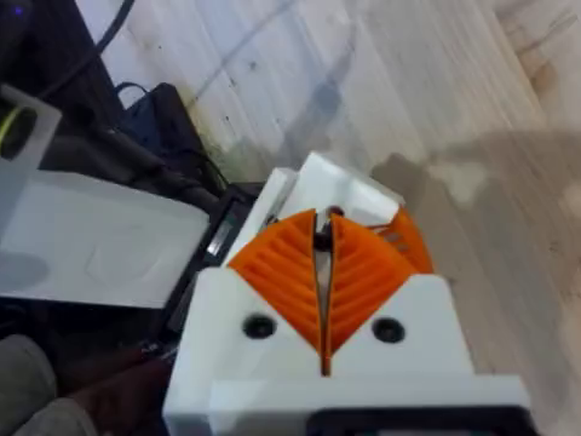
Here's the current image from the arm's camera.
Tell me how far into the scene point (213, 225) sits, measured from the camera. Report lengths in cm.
22.6cm
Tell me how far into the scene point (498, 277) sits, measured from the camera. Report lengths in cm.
35.5cm
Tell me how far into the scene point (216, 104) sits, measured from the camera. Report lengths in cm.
43.9cm
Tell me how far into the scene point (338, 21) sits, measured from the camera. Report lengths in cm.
37.9cm
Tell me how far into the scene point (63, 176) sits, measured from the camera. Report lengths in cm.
18.3cm
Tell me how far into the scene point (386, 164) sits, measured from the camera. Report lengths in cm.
38.0cm
